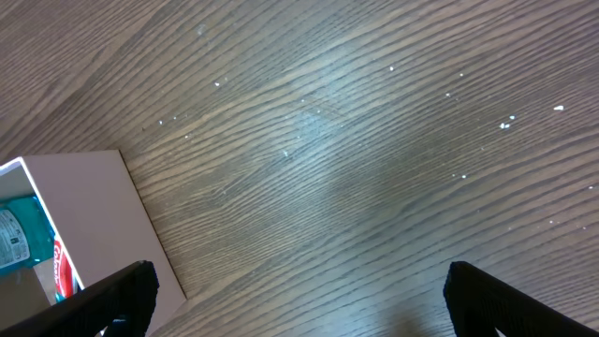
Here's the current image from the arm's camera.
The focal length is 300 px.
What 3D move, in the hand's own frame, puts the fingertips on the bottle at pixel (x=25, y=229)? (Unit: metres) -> left by 0.295 / down by 0.126 / forward by 0.194
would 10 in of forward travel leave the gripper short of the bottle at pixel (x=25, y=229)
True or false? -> False
